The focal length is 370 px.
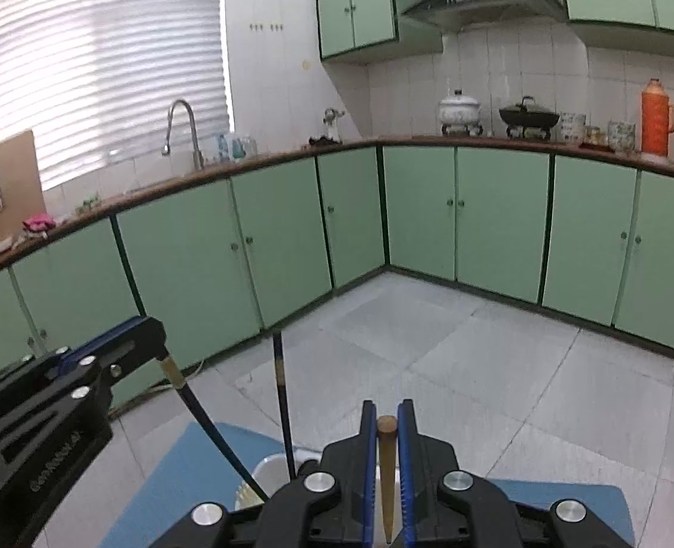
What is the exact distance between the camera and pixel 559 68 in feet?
4.884

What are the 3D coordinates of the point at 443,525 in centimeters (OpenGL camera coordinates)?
(2.0, -5.0, -5.8)

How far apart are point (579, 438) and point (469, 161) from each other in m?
1.271

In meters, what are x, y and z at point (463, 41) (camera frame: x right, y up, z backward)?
(0.724, 1.493, -1.856)

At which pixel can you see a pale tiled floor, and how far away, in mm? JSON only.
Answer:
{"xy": [594, 382], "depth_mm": 1070}

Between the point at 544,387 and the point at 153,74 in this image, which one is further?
the point at 153,74

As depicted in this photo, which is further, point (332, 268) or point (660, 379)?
point (332, 268)

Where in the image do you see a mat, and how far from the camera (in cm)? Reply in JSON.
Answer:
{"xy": [608, 507], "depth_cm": 25.4}

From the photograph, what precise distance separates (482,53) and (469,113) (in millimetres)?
529

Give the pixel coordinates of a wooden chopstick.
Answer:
(387,484)

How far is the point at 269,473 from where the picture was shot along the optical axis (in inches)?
10.29

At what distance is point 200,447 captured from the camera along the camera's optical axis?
1.469ft

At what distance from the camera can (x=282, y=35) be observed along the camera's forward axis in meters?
1.949

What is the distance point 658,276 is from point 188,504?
163.3cm

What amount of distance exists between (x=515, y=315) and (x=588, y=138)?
0.912 meters

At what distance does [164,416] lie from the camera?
1255 millimetres

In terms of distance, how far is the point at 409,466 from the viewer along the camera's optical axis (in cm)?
7.9

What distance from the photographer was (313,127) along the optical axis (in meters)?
2.286

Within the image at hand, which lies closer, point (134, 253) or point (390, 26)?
point (134, 253)

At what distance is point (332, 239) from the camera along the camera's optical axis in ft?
6.160
